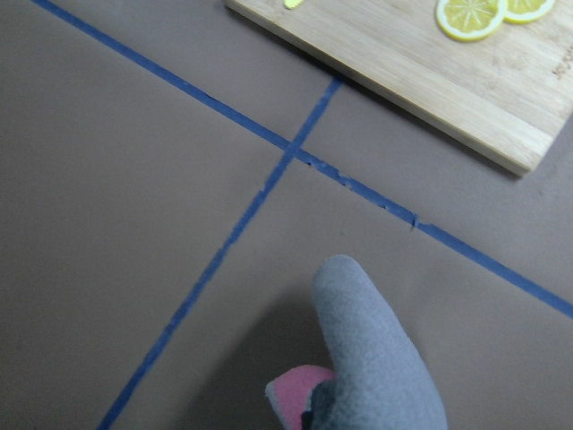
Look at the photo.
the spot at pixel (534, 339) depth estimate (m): 0.326
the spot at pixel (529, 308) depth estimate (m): 0.331
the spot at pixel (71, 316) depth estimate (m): 0.371
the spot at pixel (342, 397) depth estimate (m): 0.185
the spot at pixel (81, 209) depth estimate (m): 0.390
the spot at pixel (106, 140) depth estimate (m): 0.401
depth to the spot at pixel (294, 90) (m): 0.389
